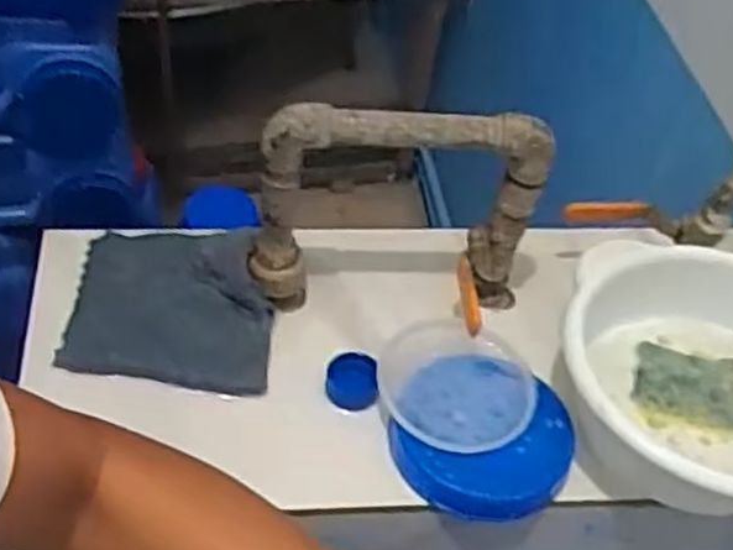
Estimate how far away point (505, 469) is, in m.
0.597
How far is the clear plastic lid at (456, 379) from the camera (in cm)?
62.5
